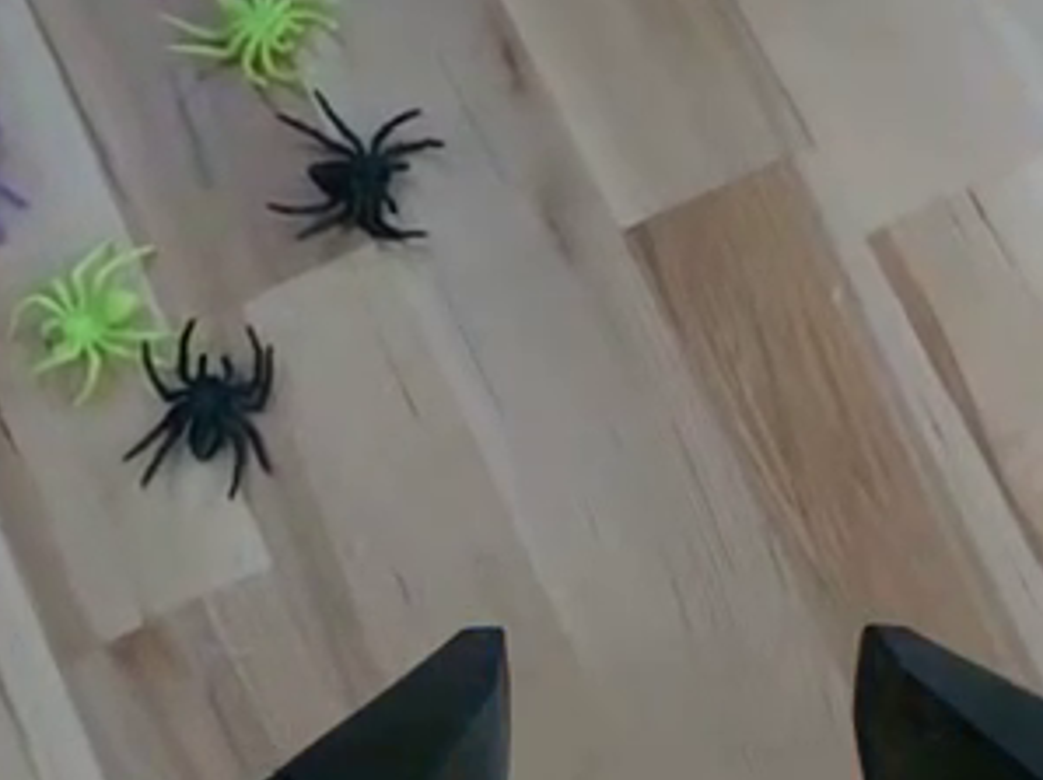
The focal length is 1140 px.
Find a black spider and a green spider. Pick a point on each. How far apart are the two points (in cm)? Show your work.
Black spider: at (355, 176), depth ≈ 22.5 cm
Green spider: at (92, 309), depth ≈ 22.0 cm
Difference across the image ≈ 5.7 cm
Depth difference = 22.5 − 22.0 = 0.5 cm
Total distance = √(difference across the image² + depth difference²) = √(5.7² + 0.5²) = 5.7 cm
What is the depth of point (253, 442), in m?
0.218
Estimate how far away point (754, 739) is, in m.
0.213
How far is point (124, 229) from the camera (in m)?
0.224
